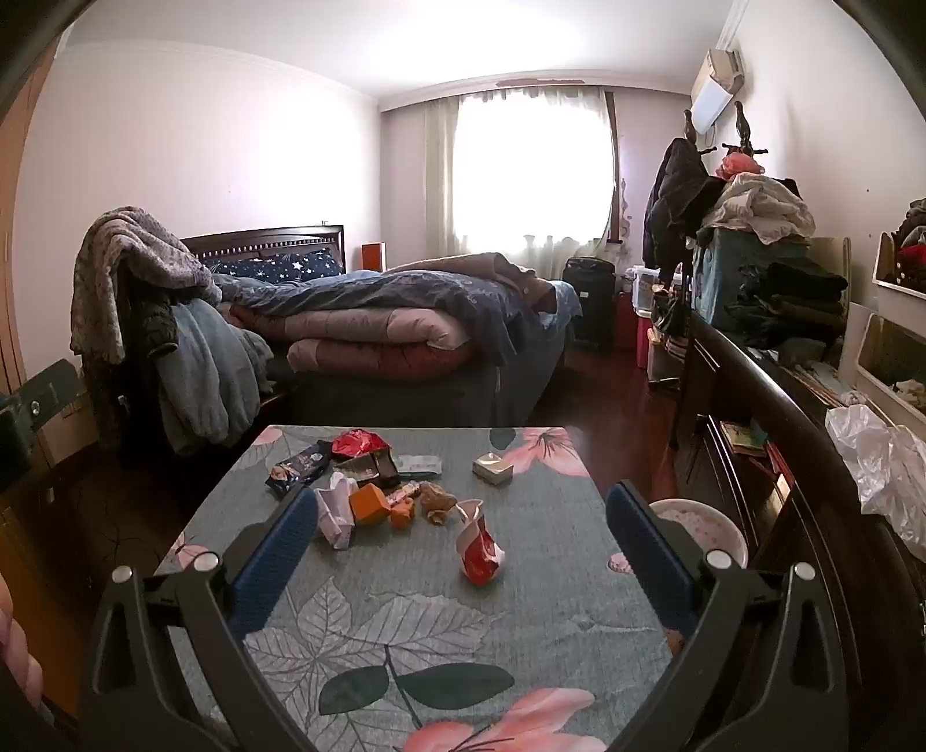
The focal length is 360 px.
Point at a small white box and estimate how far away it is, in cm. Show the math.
Location: (493, 467)
Opposite edges: (476, 458), (508, 480)
Size in pixels = √((508 - 476)² + (480 - 458)²) = 39 px
Actual size ≈ 5.5 cm
Distance = focal length × actual size / size in pixels = 360 × 5.5 / 39 = 50.8 cm
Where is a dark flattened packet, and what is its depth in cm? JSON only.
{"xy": [371, 467], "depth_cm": 47.5}
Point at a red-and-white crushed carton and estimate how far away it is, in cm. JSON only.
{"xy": [479, 550], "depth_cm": 31.9}
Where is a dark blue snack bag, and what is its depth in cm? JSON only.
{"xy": [298, 469], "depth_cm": 48.6}
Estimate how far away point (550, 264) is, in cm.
304.6
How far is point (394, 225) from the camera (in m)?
3.454
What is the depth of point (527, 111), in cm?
257.0
